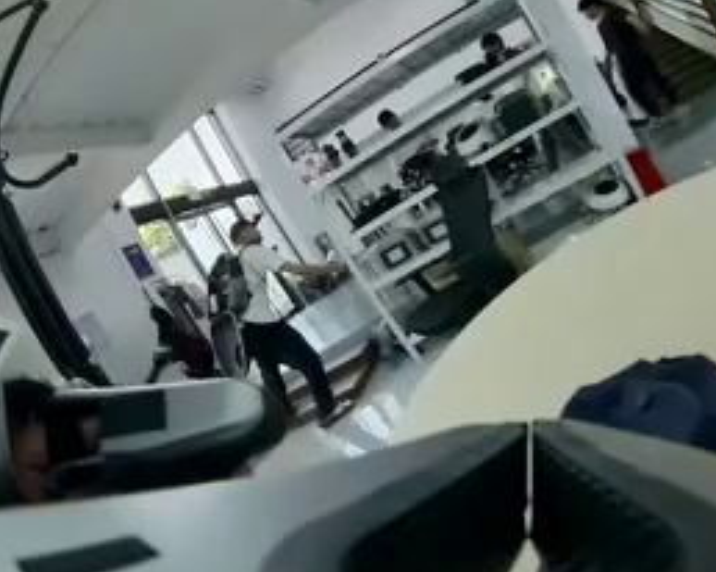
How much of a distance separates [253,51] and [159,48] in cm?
74.9

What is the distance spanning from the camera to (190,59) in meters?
3.153

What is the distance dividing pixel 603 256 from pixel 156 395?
2.486ft

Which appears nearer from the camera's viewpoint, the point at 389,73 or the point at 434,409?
the point at 434,409

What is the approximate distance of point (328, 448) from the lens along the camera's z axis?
2830 millimetres

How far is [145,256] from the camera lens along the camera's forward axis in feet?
18.073

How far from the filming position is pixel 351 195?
10.748 feet

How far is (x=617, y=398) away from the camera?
333 mm

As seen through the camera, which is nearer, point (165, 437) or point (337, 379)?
point (165, 437)

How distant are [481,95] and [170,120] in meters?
2.706

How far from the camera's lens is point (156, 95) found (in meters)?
3.423

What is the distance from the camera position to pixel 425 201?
293.3 cm

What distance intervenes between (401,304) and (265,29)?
8.074 feet

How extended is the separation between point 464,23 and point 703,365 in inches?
104.41

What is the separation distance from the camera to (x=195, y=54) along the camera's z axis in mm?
3126

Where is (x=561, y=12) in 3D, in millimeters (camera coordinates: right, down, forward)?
(1288, -1909, 2280)

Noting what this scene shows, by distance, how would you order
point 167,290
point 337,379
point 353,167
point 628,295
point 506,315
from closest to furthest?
point 628,295 → point 506,315 → point 353,167 → point 337,379 → point 167,290

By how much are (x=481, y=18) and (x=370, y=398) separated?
8.951ft

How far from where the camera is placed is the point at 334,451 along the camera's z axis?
2.747 m

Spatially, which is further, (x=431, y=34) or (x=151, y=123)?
(x=151, y=123)

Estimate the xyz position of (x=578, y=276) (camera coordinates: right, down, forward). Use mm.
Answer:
(406, -8, 718)

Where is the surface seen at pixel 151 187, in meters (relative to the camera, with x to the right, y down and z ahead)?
(-2.985, -1.273, 6.110)

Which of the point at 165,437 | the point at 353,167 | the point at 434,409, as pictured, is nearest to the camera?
the point at 165,437
